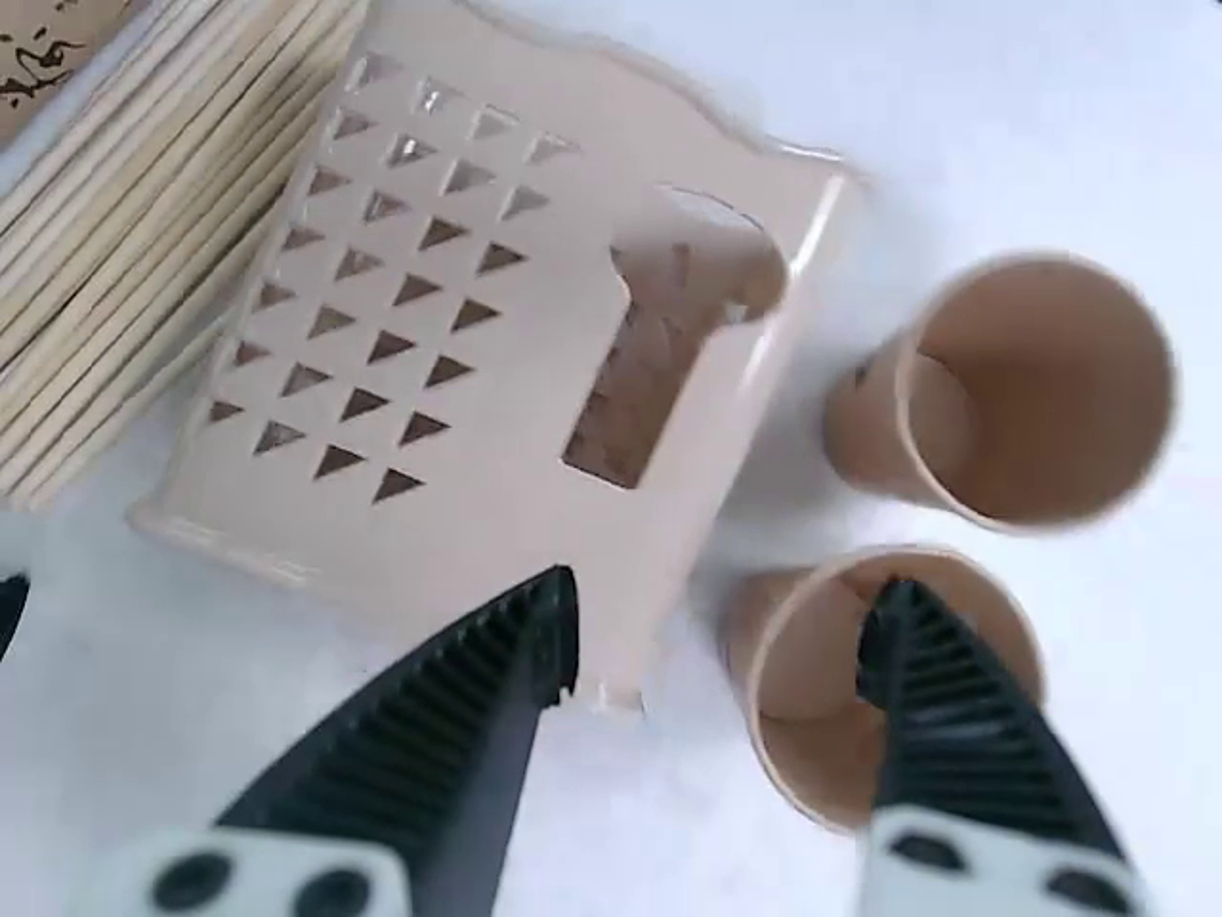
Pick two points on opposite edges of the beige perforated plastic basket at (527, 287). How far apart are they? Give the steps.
Actual span ≈ 13.3 cm
Edges: (271, 238), (743, 451)
Apparent span = √((743 - 271)² + (451 - 238)²) = 518 px
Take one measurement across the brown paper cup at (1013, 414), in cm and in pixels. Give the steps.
Actual span ≈ 7.5 cm
Edges: (926, 313), (1099, 512)
Apparent span = √((1099 - 926)² + (512 - 313)²) = 264 px
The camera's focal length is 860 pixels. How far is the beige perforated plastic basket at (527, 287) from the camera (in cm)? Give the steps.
Depth = focal length · actual span / apparent span = 860 · 13.3 / 518 = 22.1 cm
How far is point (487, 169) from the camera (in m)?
0.223
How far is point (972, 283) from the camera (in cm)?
22.7
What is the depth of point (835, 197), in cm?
21.9
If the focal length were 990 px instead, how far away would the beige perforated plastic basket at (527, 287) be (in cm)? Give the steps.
Depth = focal length · actual span / apparent span = 990 · 13.3 / 518 = 25.4 cm
